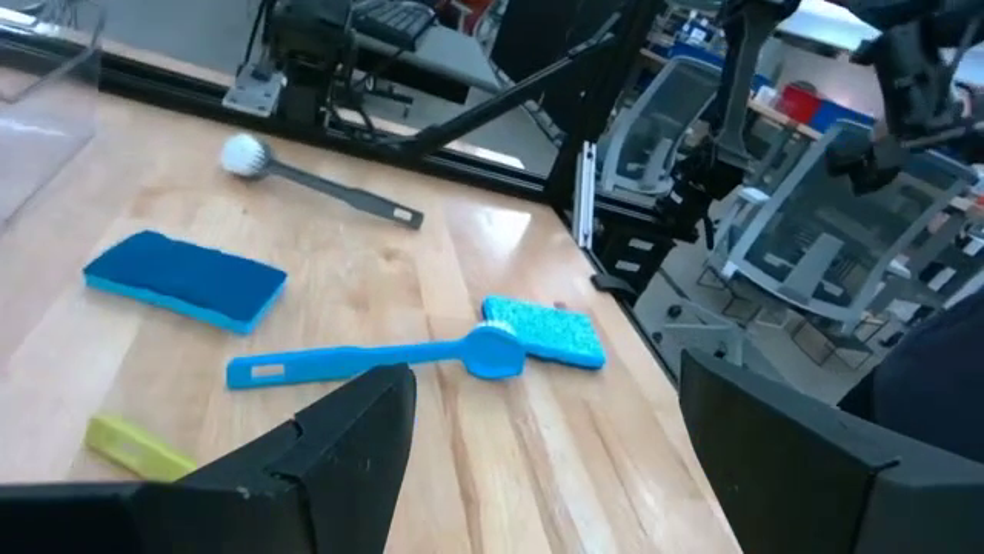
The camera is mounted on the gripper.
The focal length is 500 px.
Question: Lateral offset direction of the brush handle located at (x=363, y=200) relative to the TCP: left or right?
Answer: Left.

Question: right shift needed to reach the blue sponge located at (x=200, y=282)? (yes/no)
Answer: No.

Question: Estimate how much forward motion is left before the fingertips come level with the blue sponge located at (x=200, y=282).
Answer: 0.212 m.

Question: How far ahead of your fingertips is the brush handle located at (x=363, y=200), counting only the way the gripper faces?
Answer: 0.406 m.

